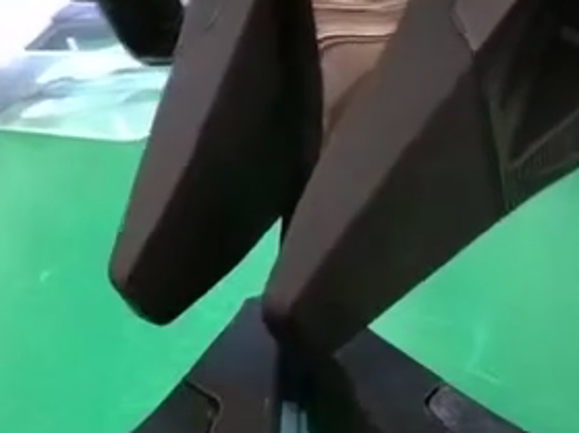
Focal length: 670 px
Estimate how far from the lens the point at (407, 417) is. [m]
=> about 0.069 meters
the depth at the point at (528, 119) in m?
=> about 0.101 meters
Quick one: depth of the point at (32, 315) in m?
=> about 0.389 meters
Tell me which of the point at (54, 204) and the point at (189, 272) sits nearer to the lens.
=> the point at (189, 272)
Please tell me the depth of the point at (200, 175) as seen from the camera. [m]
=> about 0.092 meters
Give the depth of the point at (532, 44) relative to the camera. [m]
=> about 0.097 meters
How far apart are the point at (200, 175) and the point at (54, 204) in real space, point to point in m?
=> about 0.414 meters
